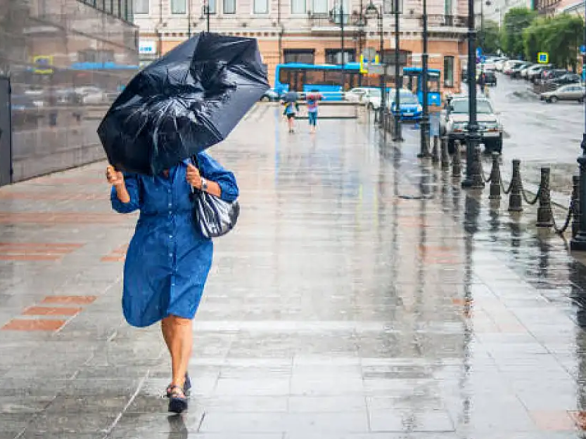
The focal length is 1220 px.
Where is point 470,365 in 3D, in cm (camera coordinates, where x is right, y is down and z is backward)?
(123, 101, -841)

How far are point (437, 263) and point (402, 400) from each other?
625 cm

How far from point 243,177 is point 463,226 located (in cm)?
1046

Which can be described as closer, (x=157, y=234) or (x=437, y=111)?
(x=157, y=234)

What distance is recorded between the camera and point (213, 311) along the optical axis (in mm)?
10600

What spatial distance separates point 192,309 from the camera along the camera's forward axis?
738 centimetres

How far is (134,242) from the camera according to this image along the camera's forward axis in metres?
7.43

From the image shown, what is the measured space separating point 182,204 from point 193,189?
11 centimetres

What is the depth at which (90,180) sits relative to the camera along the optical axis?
27276mm

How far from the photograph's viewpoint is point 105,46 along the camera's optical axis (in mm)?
37178

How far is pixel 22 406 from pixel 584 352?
405cm

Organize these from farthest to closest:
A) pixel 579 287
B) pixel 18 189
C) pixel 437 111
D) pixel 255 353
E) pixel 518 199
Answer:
pixel 437 111 → pixel 18 189 → pixel 518 199 → pixel 579 287 → pixel 255 353

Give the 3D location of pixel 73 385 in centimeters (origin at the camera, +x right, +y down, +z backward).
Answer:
(-142, 107, -787)

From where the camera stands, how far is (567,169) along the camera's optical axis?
3162cm

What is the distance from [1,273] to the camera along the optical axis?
1290cm

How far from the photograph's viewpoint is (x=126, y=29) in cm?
4130

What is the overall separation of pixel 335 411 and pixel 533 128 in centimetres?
4870

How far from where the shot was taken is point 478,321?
10.1m

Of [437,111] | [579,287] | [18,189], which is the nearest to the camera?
[579,287]

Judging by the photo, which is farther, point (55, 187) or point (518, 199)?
point (55, 187)

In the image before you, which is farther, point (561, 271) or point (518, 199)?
point (518, 199)

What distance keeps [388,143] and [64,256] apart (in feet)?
96.5

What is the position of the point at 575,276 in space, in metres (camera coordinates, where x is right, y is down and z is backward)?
(2.95, 0.59, -12.68)
